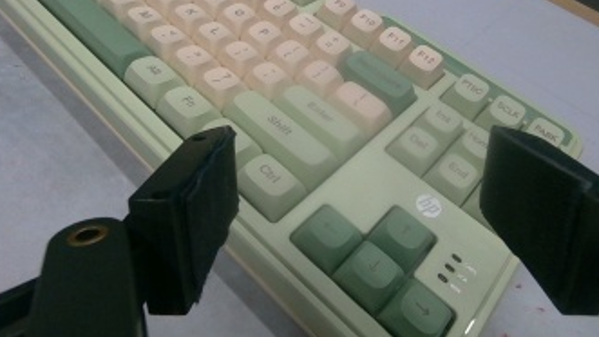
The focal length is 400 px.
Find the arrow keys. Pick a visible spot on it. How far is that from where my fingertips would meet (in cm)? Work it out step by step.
Where the fingertips would meet: at (359, 164), depth ~ 11.2 cm
Arrow keys: at (371, 265), depth ~ 12.6 cm
Forward = object depth - fingertip depth = 12.6 - 11.2 = 1.4 cm
Right of the fingertips ~ 0.5 cm
Down from the fingertips ~ 3.3 cm
Distance = sqrt(forward**2 + right**2 + down**2) = sqrt(1.4**2 + 0.5**2 + 3.3**2) = 3.6 cm
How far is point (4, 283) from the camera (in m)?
0.127
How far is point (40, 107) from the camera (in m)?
0.175
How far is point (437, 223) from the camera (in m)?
0.148
